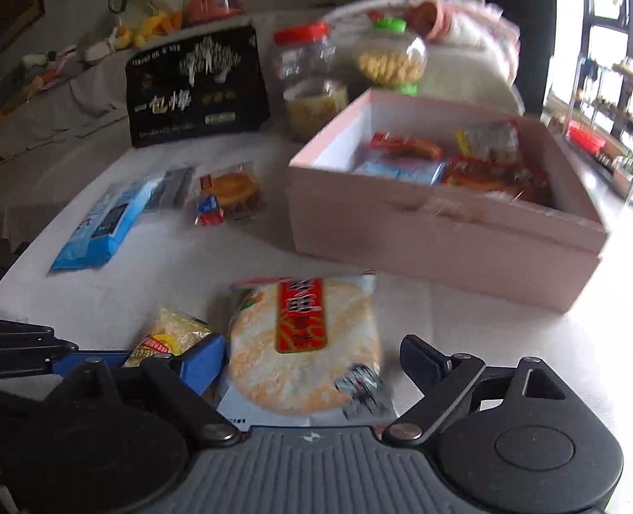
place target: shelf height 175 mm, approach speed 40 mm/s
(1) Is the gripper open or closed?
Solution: The gripper is open.
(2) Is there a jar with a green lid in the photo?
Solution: Yes, there is.
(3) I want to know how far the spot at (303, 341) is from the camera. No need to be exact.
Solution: Roughly 130 mm.
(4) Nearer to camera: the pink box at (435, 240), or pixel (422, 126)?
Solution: The pink box at (435, 240).
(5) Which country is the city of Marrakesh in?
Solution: Marrakesh is in Morocco.
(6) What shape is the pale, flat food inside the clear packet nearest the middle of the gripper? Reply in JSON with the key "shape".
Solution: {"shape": "round"}
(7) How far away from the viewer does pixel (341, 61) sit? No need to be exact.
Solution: Roughly 322 mm.
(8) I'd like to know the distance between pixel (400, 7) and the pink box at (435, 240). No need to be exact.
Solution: Roughly 411 mm.
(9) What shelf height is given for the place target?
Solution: The shelf height given is 175 mm.
